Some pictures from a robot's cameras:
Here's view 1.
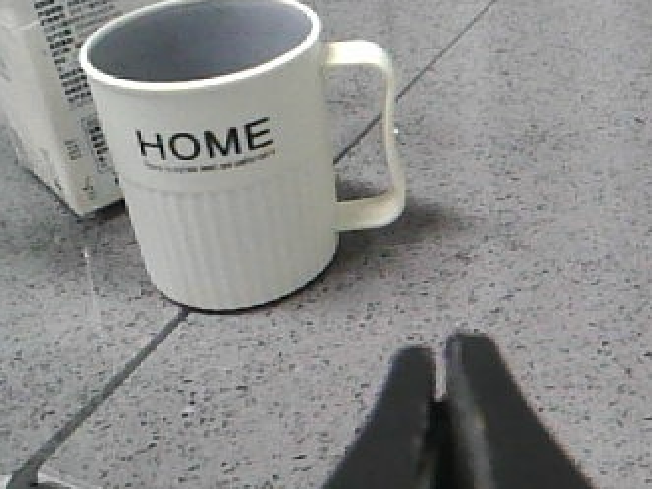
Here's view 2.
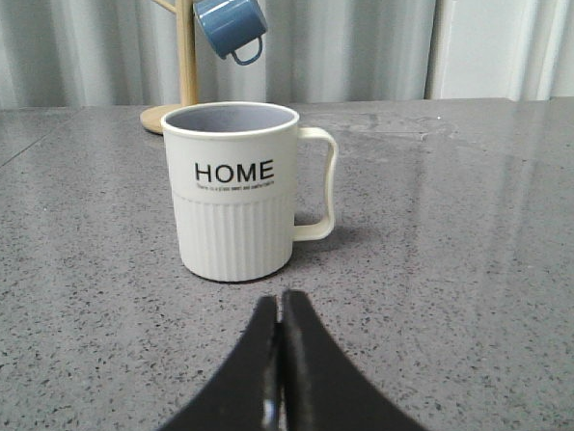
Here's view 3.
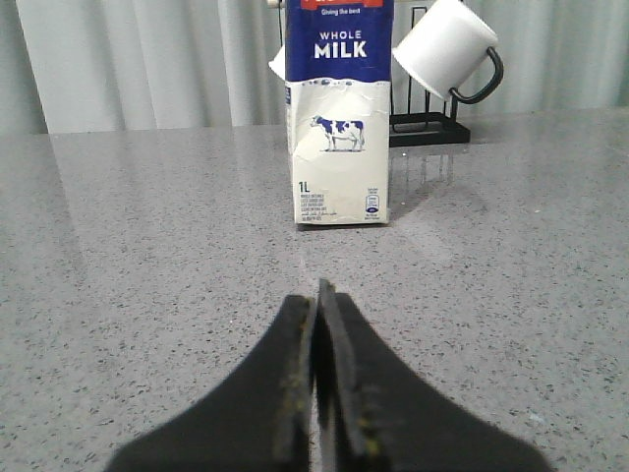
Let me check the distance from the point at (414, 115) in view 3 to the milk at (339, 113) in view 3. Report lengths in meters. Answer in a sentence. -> The point at (414, 115) in view 3 and the milk at (339, 113) in view 3 sit about 0.383 m from each other.
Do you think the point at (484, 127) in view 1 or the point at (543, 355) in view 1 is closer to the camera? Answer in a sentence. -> Between the point at (484, 127) in view 1 and the point at (543, 355) in view 1, the one that comes first in depth is the point at (543, 355) in view 1.
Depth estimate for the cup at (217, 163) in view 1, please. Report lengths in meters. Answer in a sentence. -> The distance from the camera to the cup at (217, 163) in view 1 is 0.333 m.
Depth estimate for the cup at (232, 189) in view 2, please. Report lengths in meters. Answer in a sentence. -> From the look of it, the cup at (232, 189) in view 2 is 0.267 m from the camera.
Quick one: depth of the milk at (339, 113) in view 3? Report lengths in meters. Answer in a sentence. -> The z-distance from the camera to the milk at (339, 113) in view 3 is 0.345 m.
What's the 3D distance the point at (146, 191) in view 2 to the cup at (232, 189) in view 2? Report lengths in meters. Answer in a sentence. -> distance from the point at (146, 191) in view 2 to the cup at (232, 189) in view 2 is roughly 0.188 m
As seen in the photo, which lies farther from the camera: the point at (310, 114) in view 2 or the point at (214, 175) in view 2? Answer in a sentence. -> Checking the point at (310, 114) in view 2 against the point at (214, 175) in view 2, the farther from the camera turns out to be the point at (310, 114) in view 2.
